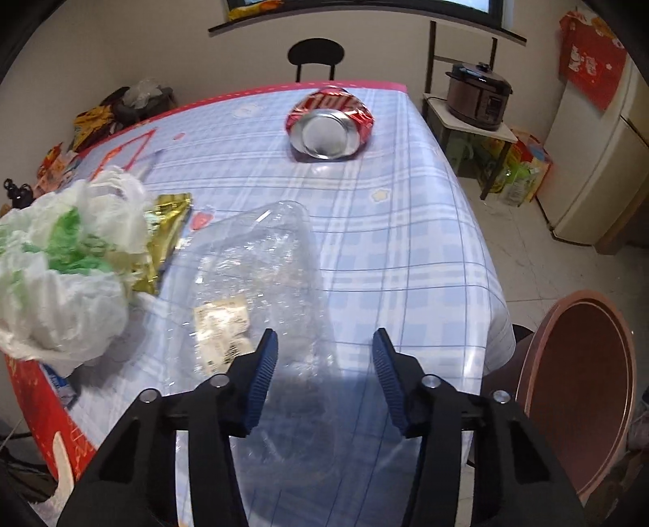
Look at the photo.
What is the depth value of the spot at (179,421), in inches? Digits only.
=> 2.4
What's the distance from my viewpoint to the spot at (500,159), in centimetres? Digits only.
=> 90.1
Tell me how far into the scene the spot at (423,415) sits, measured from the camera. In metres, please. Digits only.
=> 0.064
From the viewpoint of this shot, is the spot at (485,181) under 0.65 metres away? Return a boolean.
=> False
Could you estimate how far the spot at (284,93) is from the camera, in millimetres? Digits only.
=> 379
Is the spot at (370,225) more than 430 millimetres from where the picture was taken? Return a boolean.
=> False
